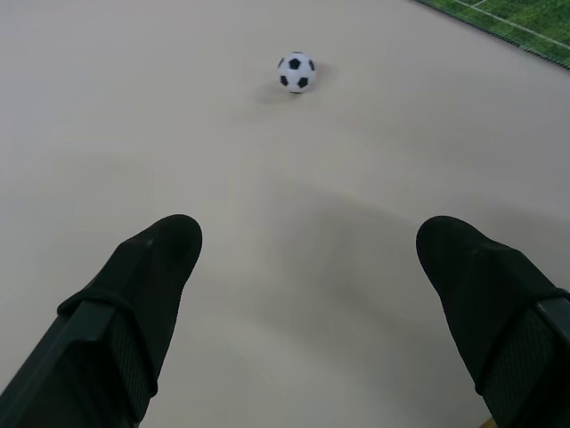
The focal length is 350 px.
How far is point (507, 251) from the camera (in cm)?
7.3
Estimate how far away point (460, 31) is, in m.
0.218
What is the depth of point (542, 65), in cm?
18.8
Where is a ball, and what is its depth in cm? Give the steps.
Location: (296, 72)
Endpoints: (282, 57), (310, 85)
Size in the image = √((310 - 282)² + (85 - 57)²) = 40 px
Actual size ≈ 2.4 cm
Distance from the camera = focal length × actual size / size in the image = 350 × 2.4 / 40 = 21.0 cm
